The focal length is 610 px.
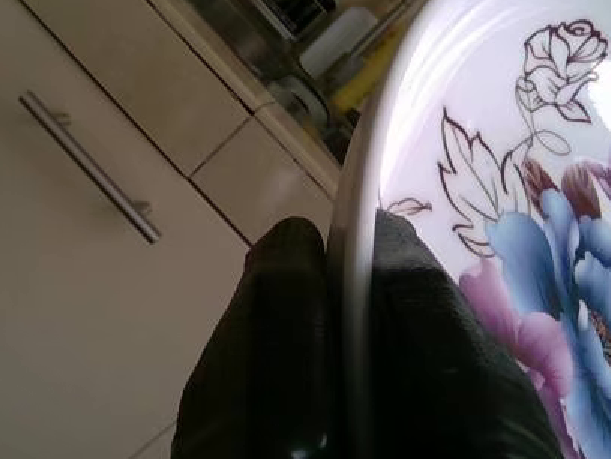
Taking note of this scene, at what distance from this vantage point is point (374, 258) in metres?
0.075

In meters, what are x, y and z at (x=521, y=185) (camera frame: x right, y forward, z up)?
(0.053, 0.150, 0.011)

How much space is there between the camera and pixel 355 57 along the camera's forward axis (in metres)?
0.907

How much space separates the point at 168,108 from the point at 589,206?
13.22 inches

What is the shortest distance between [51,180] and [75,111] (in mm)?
59

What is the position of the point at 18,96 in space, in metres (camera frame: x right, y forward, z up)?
(-0.220, 0.451, 0.102)

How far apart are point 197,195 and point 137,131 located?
0.217 feet

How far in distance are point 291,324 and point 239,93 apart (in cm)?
38.3

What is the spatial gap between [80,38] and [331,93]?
1.571ft

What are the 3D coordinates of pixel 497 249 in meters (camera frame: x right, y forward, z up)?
(0.042, 0.136, -0.004)

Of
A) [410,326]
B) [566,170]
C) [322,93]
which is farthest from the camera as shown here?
[322,93]

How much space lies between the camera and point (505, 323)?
0.129m

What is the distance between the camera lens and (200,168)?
0.446 metres

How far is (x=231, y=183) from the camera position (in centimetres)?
44.6

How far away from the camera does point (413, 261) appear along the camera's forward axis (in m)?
0.073

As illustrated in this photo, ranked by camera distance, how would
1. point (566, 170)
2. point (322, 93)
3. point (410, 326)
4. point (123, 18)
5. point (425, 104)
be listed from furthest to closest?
point (322, 93)
point (123, 18)
point (566, 170)
point (425, 104)
point (410, 326)

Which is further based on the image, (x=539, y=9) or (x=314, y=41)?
(x=314, y=41)

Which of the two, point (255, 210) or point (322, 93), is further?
point (322, 93)

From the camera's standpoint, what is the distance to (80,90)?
44.6 cm

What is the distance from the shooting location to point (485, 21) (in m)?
0.136

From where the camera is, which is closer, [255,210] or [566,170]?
[566,170]

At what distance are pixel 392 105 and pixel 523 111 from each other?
7.8 centimetres

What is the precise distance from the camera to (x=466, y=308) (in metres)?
0.068
